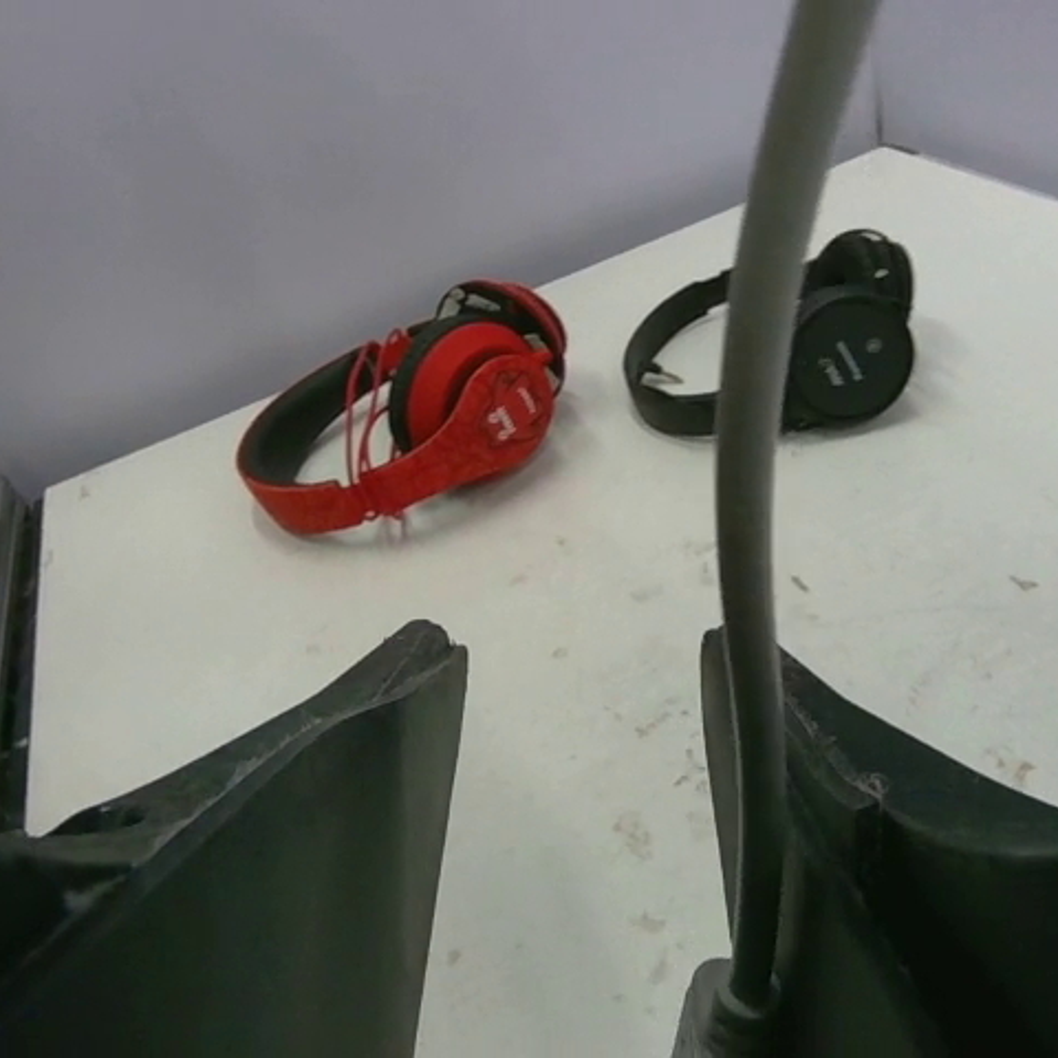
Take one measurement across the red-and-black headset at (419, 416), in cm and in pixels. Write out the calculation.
Actual span ≈ 19.0 cm
Endpoints: (265, 508), (562, 332)
Span in the image = √((562 − 265)² + (508 − 332)²) = 345 px
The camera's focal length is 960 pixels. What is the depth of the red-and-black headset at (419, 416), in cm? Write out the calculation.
Depth = focal length × actual span / span in the image = 960 × 19.0 / 345 = 52.9 cm
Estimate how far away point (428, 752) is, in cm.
12.5
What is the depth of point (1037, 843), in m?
0.064
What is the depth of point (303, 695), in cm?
43.8
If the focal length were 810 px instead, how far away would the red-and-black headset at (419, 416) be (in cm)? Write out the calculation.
Depth = focal length × actual span / span in the image = 810 × 19.0 / 345 = 44.6 cm
